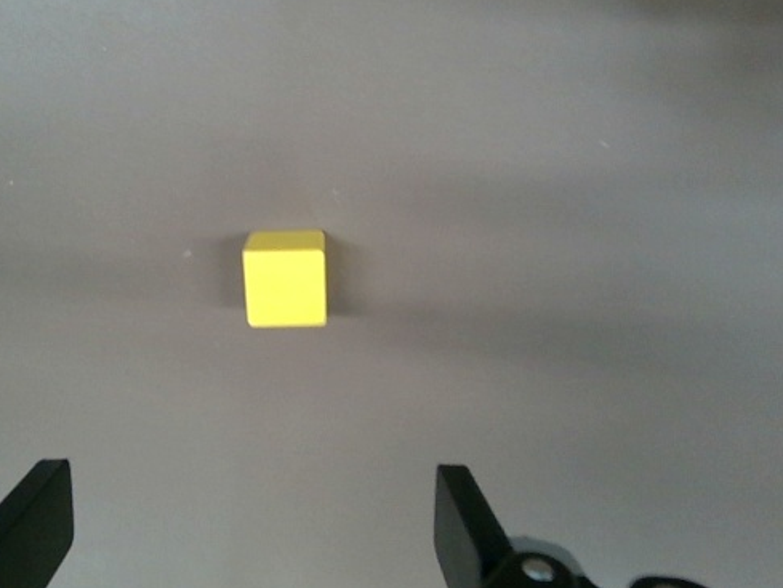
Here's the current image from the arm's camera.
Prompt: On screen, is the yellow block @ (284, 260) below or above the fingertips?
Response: Above

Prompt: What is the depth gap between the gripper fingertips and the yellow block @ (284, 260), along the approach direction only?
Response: 22.3 cm

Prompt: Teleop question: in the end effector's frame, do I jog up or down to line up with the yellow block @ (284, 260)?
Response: Up

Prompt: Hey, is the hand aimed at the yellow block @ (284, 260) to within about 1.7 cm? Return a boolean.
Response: False

